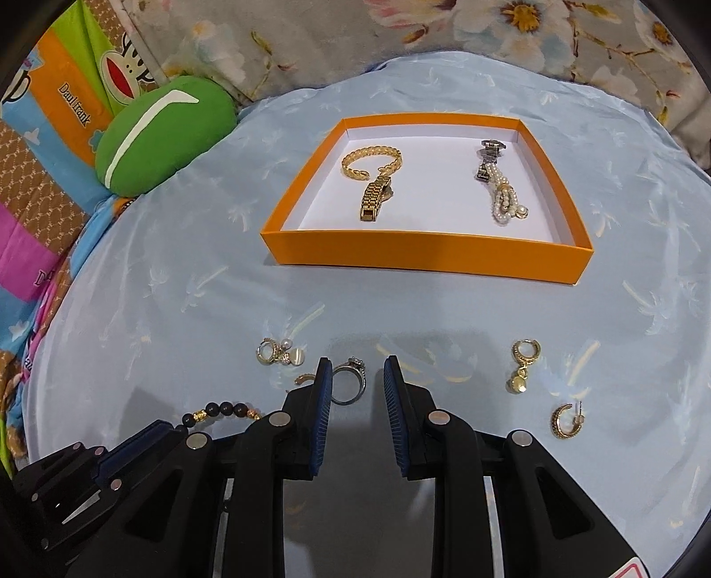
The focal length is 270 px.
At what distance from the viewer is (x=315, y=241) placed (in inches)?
6.48

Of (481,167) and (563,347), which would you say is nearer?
(563,347)

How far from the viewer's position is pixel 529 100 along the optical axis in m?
0.257

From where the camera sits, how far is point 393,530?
90mm

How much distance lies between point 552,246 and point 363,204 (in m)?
0.137

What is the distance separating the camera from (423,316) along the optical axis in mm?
149

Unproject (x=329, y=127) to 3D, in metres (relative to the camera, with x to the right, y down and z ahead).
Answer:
(-0.039, -0.236, 0.326)

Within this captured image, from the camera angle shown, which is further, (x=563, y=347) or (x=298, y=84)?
(x=298, y=84)

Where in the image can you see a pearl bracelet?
(500, 186)

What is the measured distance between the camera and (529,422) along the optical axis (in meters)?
0.104

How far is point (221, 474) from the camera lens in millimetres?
63

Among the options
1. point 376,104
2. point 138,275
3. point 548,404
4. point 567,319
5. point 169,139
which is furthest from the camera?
point 169,139

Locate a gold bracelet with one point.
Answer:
(356,174)

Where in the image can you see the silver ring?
(351, 380)

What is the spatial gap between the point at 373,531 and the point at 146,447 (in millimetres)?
113

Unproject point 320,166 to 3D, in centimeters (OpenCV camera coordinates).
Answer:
(-3.5, -12.7, 23.9)

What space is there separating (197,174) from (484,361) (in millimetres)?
470

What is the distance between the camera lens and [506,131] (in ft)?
0.761

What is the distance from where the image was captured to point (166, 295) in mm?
211

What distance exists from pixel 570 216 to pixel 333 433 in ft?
0.644
